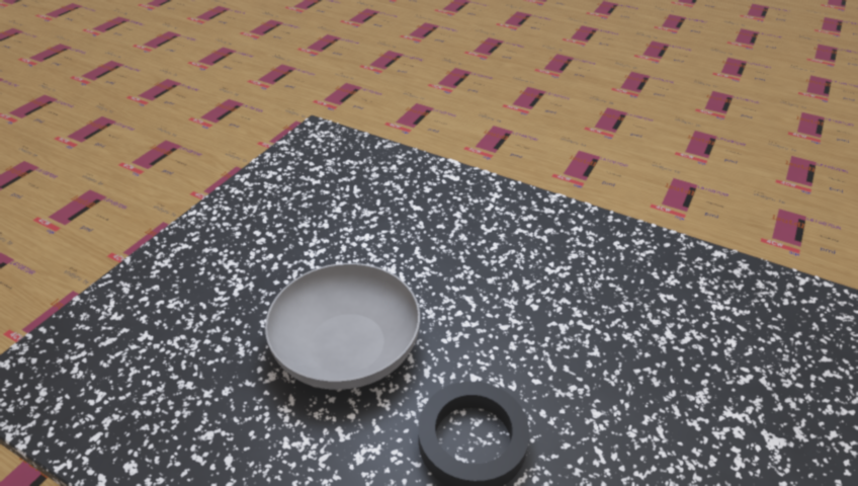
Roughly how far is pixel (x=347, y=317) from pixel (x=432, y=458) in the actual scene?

217 millimetres

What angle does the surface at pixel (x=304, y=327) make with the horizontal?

26 deg

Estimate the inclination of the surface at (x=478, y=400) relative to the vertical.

1 deg

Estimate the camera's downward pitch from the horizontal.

43 deg

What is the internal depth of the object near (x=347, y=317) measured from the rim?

44 millimetres

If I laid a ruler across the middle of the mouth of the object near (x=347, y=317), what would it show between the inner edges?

164 millimetres

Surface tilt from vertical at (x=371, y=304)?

61 deg

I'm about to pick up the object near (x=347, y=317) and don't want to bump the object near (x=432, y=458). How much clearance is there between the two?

48 millimetres

